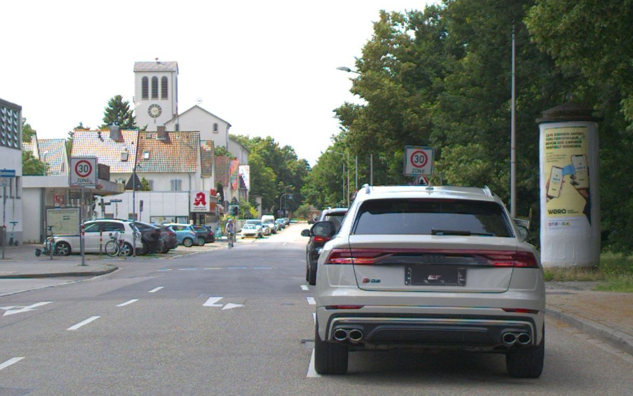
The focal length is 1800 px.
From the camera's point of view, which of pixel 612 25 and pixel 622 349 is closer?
pixel 622 349

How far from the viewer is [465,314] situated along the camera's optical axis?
14.5 meters

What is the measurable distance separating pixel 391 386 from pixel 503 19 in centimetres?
3447

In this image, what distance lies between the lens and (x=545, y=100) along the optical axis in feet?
168

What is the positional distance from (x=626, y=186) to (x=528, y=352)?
37060mm

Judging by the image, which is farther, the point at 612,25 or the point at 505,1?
the point at 505,1

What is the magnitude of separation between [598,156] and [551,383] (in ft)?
96.8

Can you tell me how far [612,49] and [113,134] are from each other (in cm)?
3248

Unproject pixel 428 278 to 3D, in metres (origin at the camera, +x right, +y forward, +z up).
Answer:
(0.90, 14.58, -0.64)

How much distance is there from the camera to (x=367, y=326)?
47.7 feet

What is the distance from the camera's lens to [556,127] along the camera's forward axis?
4491cm

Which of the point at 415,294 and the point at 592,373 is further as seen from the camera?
the point at 592,373

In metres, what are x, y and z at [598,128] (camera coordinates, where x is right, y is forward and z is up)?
(6.86, 44.22, 1.69)

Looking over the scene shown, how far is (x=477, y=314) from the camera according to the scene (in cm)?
1447

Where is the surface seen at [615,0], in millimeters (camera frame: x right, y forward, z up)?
(3918, 23771, 2577)

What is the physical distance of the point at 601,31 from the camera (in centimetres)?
2523

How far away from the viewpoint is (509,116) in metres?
49.5

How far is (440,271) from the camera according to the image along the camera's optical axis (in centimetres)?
1459

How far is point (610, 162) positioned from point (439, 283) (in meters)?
30.6

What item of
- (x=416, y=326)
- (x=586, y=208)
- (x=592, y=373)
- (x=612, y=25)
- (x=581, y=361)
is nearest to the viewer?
(x=416, y=326)

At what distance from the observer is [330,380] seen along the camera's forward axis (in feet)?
50.3

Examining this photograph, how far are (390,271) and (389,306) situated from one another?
29cm

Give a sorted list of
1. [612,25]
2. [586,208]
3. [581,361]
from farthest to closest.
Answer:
[586,208]
[612,25]
[581,361]
